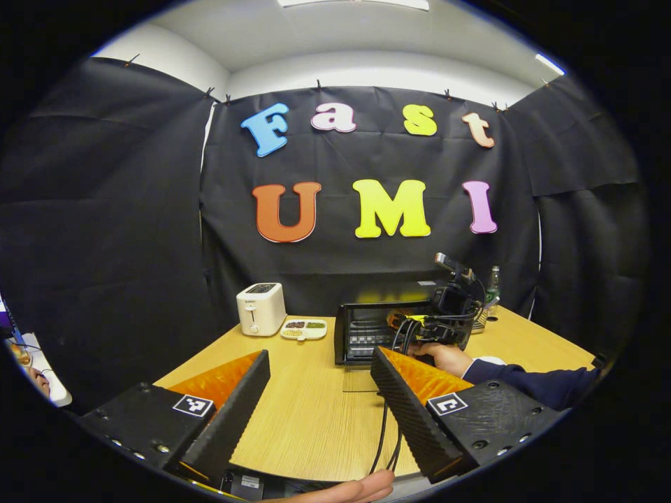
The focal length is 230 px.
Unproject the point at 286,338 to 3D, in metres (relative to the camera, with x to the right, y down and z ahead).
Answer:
(-0.145, 0.301, 0.621)

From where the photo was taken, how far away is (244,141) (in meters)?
0.941

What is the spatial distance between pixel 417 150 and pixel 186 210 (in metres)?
1.113

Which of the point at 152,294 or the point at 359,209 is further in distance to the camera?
the point at 359,209

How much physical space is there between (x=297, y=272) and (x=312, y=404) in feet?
2.203

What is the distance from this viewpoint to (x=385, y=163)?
0.943 m

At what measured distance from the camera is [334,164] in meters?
0.946

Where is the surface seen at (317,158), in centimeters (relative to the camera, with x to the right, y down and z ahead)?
(-7.7, -48.8, 94.5)

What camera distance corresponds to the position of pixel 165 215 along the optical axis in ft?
2.297

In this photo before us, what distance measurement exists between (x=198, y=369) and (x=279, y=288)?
0.435m

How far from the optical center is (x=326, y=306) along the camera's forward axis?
94.4cm

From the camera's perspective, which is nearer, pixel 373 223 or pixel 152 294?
pixel 152 294

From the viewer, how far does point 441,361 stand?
30.1 centimetres

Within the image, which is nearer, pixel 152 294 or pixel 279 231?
pixel 152 294

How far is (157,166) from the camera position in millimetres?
625

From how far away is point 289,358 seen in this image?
0.503 m

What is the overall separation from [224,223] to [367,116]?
36.40 inches
